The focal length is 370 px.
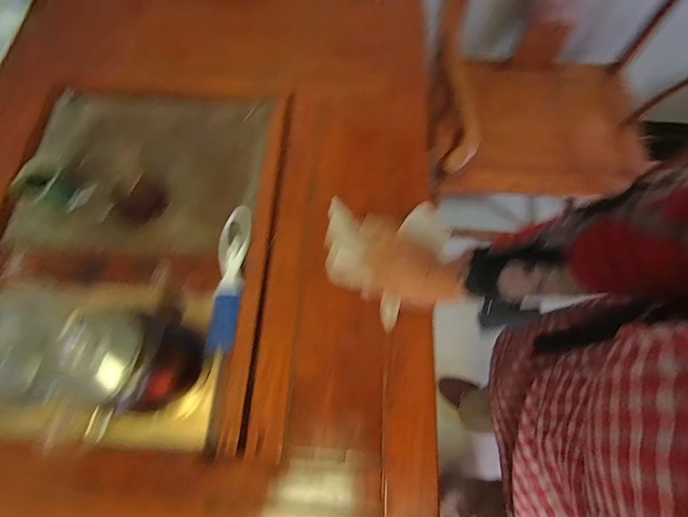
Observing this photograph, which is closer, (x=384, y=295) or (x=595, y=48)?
(x=384, y=295)

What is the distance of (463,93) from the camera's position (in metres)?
0.975

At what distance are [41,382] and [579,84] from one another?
1.340 metres

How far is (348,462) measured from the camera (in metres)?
0.478

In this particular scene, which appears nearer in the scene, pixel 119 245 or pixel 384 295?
pixel 384 295

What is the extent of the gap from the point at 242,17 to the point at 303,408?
0.732 metres

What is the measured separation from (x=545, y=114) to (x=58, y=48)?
3.782 feet

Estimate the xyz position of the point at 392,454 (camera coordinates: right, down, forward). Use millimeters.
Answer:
(58, 237, 454)

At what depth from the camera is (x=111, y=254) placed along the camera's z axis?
0.592 m

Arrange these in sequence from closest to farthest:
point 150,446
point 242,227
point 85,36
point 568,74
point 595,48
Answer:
point 150,446 < point 242,227 < point 85,36 < point 568,74 < point 595,48

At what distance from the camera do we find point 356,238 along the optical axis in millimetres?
537

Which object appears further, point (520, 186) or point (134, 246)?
point (520, 186)

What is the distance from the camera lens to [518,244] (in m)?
0.386

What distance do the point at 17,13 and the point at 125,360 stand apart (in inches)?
33.94

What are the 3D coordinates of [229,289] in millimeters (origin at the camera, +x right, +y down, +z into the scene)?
(-168, 45, 548)

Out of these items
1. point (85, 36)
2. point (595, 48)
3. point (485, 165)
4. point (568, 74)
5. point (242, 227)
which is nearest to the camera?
point (242, 227)

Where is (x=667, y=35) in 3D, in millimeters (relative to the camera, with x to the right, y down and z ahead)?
(1011, -698, 1171)

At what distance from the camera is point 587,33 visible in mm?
1192

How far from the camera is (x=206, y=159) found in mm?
663

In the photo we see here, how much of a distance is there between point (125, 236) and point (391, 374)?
47.2cm

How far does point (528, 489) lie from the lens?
53.0 cm

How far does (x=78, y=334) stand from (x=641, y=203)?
50.6cm

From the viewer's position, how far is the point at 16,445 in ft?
1.606
